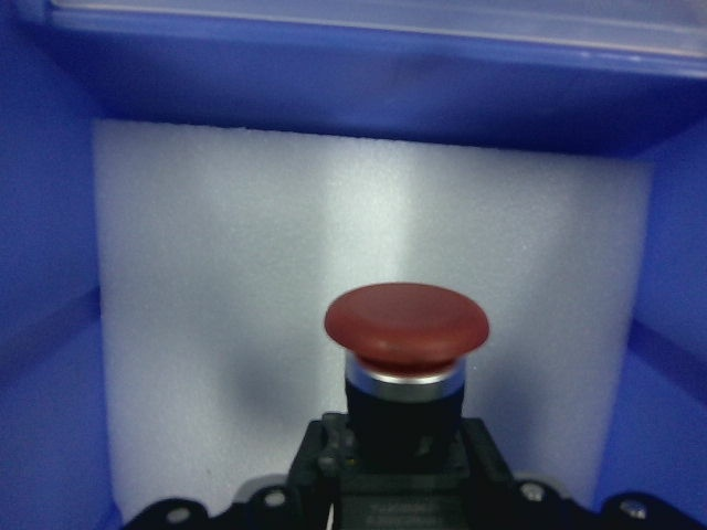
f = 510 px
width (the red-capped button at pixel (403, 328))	4 cm.
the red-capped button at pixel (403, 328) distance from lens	13 cm.
